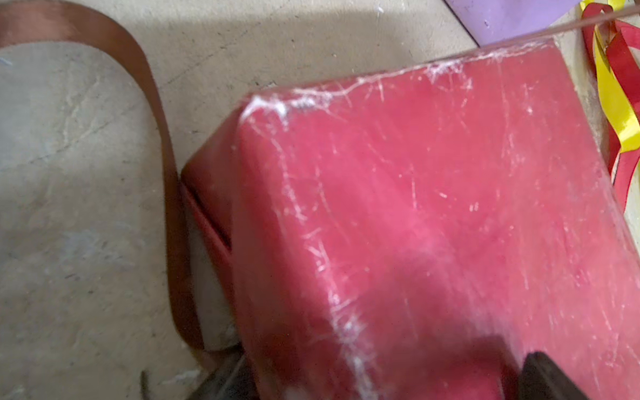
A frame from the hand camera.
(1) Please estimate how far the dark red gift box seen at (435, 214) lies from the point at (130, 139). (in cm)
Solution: 10.4 cm
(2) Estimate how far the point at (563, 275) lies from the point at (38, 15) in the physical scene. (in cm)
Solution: 18.6 cm
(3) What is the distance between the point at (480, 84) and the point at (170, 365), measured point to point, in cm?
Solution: 12.7 cm
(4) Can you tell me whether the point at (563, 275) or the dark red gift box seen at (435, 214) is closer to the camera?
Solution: the dark red gift box seen at (435, 214)
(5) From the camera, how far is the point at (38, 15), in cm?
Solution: 13.0 cm
